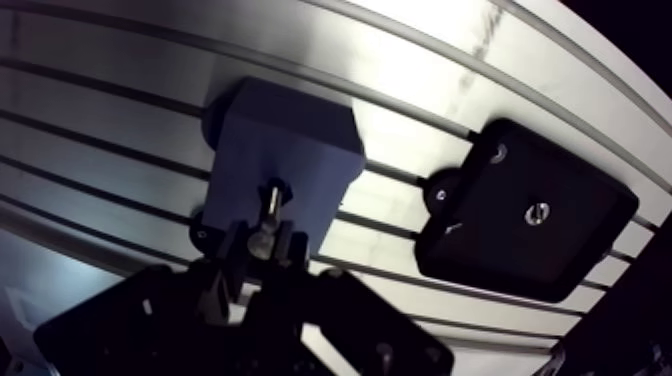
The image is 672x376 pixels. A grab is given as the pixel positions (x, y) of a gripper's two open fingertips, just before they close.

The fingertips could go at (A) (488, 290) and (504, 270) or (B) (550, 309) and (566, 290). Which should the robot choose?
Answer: A

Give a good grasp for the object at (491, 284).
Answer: [[488, 296], [510, 264]]

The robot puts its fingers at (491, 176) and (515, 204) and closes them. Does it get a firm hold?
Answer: No

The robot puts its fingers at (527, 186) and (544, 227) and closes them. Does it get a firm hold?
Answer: Yes

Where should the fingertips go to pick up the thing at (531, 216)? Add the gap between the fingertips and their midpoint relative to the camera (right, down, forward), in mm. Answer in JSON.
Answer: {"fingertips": [[527, 186], [541, 230]], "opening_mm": 58, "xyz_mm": [180, 10, 307]}

